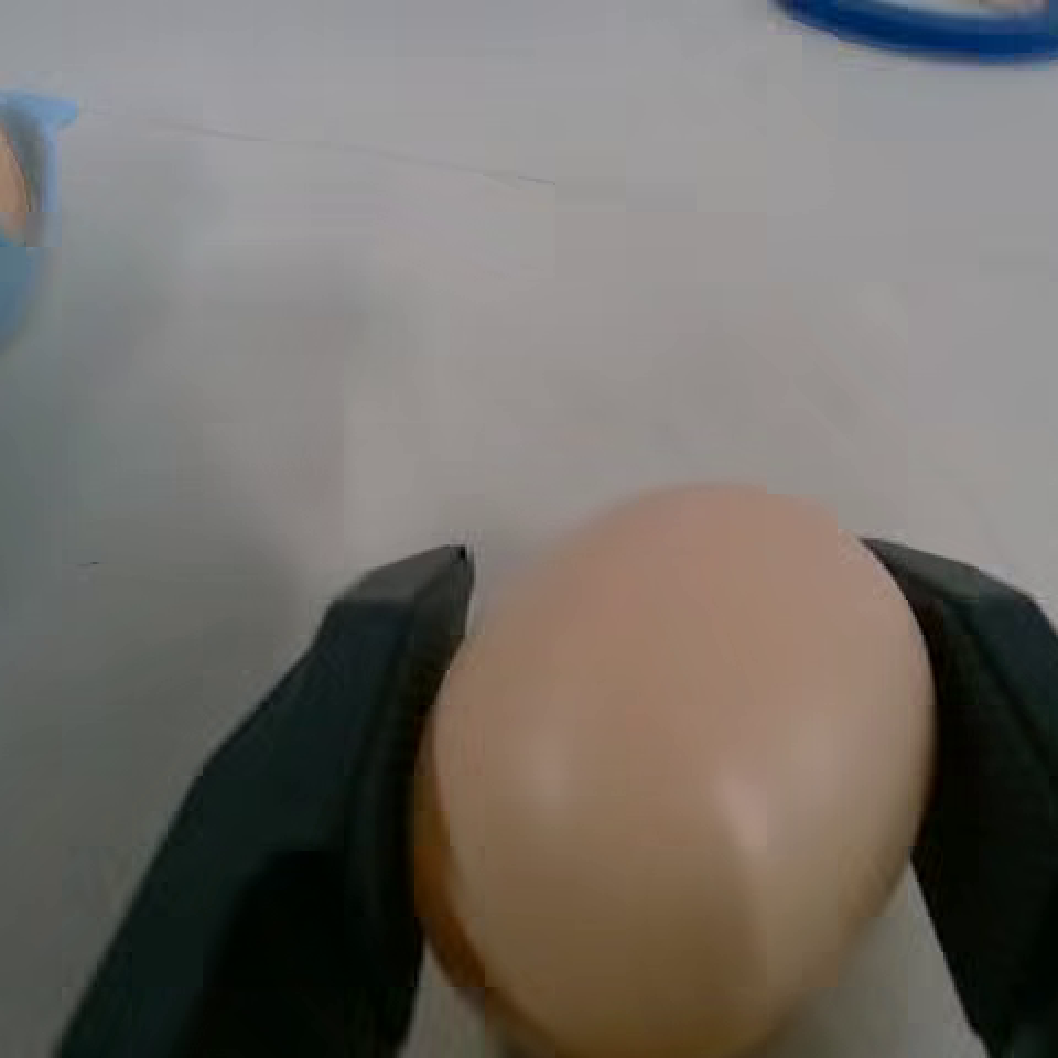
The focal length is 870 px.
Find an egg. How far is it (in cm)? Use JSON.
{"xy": [673, 770], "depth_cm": 6.0}
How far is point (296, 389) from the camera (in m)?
0.154
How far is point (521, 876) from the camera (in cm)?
6.1
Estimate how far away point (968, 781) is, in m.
0.068
